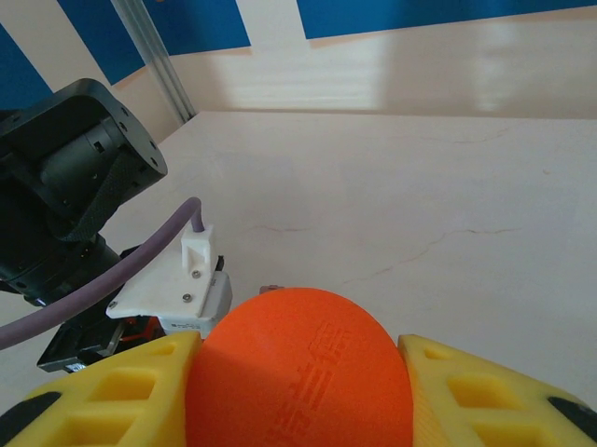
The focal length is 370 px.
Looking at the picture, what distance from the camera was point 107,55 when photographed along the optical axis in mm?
747

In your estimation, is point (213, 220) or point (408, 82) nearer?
point (213, 220)

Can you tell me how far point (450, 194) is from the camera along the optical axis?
429 millimetres

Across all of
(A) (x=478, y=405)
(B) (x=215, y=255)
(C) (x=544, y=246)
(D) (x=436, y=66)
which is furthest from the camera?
(D) (x=436, y=66)

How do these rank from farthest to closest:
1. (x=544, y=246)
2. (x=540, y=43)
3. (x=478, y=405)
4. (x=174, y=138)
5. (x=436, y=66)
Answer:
(x=174, y=138) → (x=436, y=66) → (x=540, y=43) → (x=544, y=246) → (x=478, y=405)

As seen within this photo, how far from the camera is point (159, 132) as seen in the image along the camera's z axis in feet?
2.89

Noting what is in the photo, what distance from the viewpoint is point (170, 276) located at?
0.24 meters

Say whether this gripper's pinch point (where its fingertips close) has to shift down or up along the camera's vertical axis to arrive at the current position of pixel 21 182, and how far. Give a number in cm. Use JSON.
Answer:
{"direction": "up", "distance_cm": 5.6}

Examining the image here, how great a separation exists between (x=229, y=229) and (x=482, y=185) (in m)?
0.32

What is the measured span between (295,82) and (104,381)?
0.68 meters

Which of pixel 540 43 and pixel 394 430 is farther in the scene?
pixel 540 43

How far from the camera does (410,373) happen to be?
0.08 metres

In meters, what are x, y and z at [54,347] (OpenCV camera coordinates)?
(-0.164, 0.084, 0.246)

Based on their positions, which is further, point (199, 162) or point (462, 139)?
point (199, 162)

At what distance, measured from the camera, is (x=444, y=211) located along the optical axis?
411mm

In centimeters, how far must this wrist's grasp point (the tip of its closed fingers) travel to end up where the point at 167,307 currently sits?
15.8

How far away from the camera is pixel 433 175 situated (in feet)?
1.51

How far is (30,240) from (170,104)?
751 mm

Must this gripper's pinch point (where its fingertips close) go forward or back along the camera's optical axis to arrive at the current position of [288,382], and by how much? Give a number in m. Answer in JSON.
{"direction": "back", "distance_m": 0.017}

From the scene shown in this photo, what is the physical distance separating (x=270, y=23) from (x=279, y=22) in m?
0.02

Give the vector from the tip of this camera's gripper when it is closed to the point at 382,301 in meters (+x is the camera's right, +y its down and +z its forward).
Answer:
(0.081, 0.041, 0.255)

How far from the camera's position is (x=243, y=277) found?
1.390 ft

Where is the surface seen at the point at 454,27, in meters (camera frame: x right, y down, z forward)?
(0.211, -0.261, 0.484)

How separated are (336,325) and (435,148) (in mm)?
472

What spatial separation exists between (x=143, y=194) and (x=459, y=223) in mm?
514

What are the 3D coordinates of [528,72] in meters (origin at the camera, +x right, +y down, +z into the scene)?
(0.302, -0.197, 0.473)

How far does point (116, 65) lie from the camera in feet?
2.51
